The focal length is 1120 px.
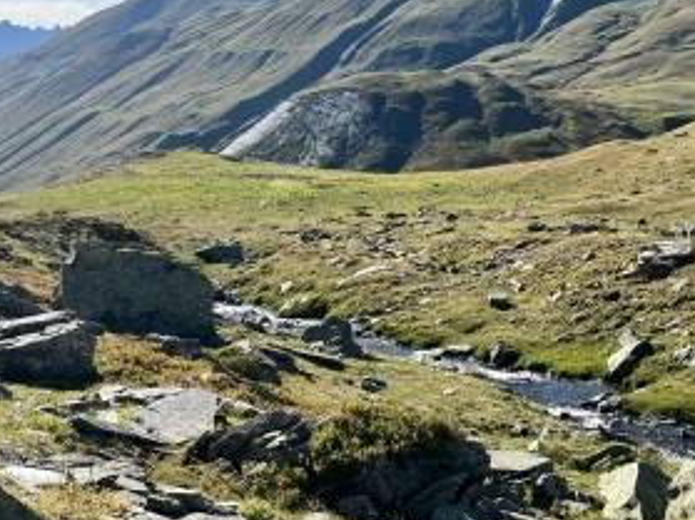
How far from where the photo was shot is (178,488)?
77.1 feet

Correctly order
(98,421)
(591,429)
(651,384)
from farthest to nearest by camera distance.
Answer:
1. (651,384)
2. (591,429)
3. (98,421)

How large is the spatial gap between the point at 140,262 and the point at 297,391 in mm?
13202

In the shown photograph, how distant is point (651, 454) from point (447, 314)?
32.7m

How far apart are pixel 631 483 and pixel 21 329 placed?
20.0m

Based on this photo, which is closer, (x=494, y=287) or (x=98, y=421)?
(x=98, y=421)

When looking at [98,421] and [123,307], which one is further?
[123,307]

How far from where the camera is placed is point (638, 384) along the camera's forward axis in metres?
56.4

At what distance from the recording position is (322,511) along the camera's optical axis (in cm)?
2499

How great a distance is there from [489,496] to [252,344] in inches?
965

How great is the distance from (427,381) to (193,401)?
22.0m

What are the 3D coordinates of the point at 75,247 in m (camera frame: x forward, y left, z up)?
(52.45, 12.68, 0.59)

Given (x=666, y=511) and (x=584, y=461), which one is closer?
(x=666, y=511)

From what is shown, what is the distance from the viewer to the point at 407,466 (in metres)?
27.2

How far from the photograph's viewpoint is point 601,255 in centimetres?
7584

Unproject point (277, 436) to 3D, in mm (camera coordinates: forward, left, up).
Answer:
(27536, 1694, -4283)

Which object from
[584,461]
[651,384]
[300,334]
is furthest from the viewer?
[300,334]

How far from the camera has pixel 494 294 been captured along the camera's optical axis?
74567mm

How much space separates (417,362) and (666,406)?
14603 mm

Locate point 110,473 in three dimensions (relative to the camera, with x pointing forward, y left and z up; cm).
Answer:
(2353, 490, -442)

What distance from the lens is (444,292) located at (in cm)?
7876

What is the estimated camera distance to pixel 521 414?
1841 inches

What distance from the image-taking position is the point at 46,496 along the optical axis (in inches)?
774
